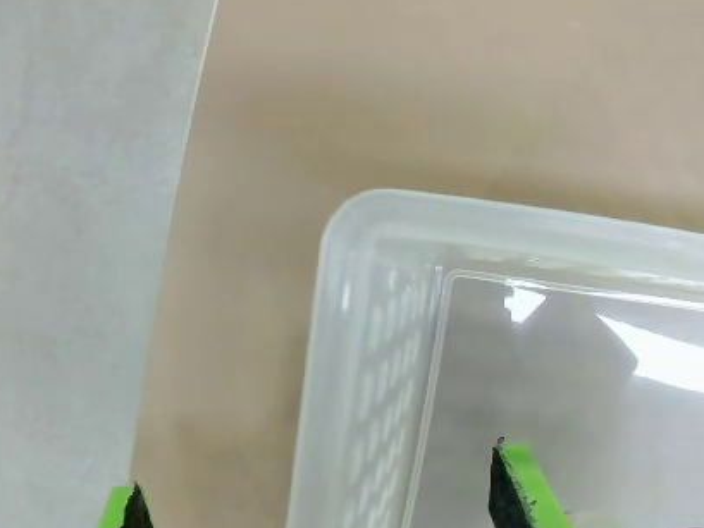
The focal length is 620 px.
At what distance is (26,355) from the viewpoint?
82.5 cm

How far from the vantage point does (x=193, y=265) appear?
179 millimetres

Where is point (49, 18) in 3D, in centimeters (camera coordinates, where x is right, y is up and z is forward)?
(-44.9, 37.9, 81.8)

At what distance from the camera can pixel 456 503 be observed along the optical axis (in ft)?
0.579

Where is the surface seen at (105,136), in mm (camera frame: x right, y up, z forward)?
(-340, 181, 812)

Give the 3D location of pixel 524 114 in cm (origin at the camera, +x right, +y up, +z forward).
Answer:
(4.9, 4.2, 17.0)

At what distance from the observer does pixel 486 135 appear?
6.72 inches

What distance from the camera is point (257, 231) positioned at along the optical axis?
0.177 meters

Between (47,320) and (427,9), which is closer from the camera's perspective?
(427,9)

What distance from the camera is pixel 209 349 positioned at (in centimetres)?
17.9

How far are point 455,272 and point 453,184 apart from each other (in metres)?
0.024

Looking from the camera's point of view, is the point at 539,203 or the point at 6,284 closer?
the point at 539,203

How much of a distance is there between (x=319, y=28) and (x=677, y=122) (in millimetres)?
110

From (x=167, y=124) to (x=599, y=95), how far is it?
0.724m

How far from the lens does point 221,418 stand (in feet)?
0.588

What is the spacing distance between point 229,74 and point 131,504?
0.122m

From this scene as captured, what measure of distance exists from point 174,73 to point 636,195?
2.460 feet

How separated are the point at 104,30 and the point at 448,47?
79.3cm

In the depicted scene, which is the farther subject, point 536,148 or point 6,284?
point 6,284

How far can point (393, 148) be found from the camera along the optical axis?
173 mm

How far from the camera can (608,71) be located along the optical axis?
0.167 m
